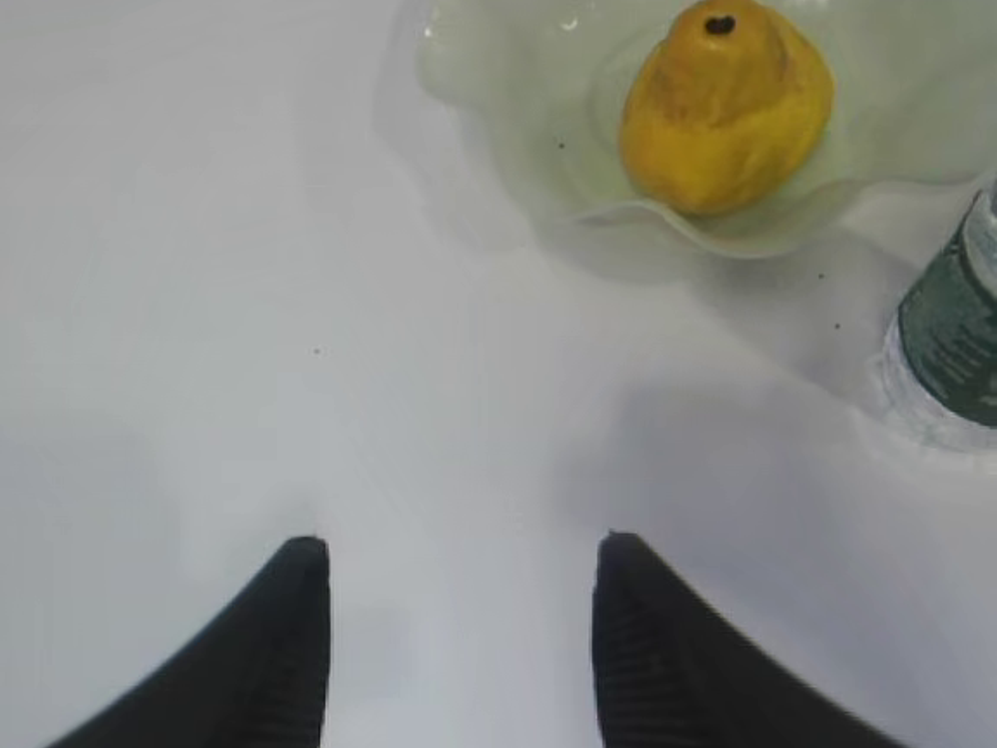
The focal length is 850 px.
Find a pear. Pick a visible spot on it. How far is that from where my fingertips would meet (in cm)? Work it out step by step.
Where the fingertips would meet: pixel (460, 595), depth ≈ 12.0 cm
Pear: pixel (726, 104), depth ≈ 28.0 cm
Ahead = object depth - fingertip depth = 28.0 - 12.0 = 16.0 cm
Right of the fingertips ≈ 9.0 cm
Down from the fingertips ≈ -11.9 cm
Straight-line distance = √(ahead² + right² + down²) = √(16.0² + 9.0² + (-11.9)²) = 21.9 cm
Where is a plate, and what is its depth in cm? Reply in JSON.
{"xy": [497, 90], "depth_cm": 34.4}
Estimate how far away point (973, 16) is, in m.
0.310
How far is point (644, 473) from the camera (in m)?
0.295
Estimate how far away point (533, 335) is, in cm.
32.5
